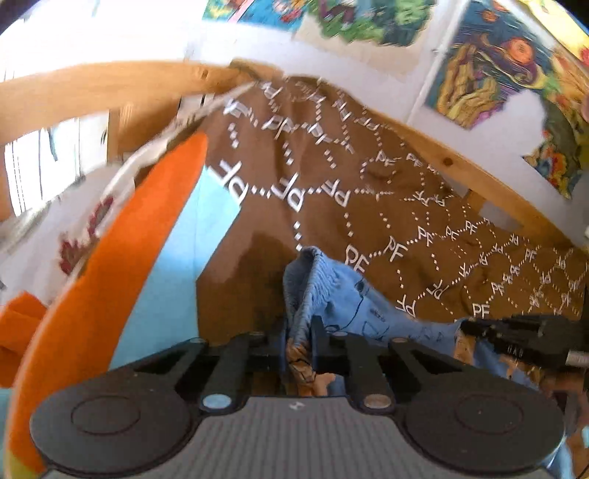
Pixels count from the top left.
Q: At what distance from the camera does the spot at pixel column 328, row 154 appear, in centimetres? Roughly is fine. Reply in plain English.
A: The spot at pixel column 328, row 154 sits 29 centimetres from the camera.
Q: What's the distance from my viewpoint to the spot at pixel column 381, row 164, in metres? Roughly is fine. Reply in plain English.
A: From the viewpoint of this photo, the spot at pixel column 381, row 164 is 0.38 metres away.
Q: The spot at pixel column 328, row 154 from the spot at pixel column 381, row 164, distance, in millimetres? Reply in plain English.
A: The vector from the spot at pixel column 328, row 154 to the spot at pixel column 381, row 164 has a length of 132 millimetres.
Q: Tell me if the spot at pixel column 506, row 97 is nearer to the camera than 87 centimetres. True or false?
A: true
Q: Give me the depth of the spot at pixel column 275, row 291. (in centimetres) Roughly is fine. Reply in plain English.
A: From the viewpoint of this photo, the spot at pixel column 275, row 291 is 19 centimetres away.
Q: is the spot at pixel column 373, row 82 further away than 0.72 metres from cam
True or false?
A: false
